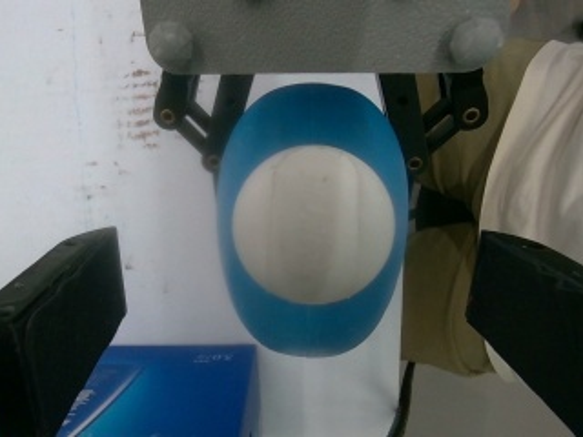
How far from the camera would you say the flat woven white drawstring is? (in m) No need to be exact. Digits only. Flat woven white drawstring not found.
